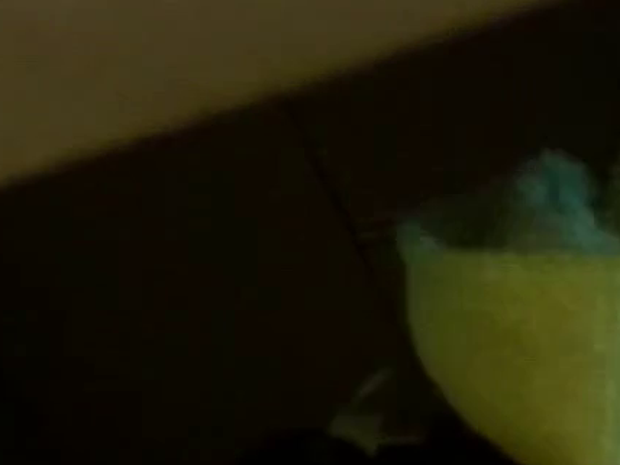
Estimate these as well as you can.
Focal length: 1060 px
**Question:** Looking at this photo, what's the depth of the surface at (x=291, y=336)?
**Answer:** About 17.6 in

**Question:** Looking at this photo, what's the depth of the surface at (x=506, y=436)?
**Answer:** About 4.4 in

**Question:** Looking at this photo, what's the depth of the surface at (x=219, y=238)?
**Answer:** About 16.8 in

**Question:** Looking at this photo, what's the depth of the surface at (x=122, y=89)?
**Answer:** About 4.1 in

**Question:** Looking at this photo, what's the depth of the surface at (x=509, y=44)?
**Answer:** About 14.6 in

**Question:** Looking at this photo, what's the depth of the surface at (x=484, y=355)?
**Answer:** About 4.4 in

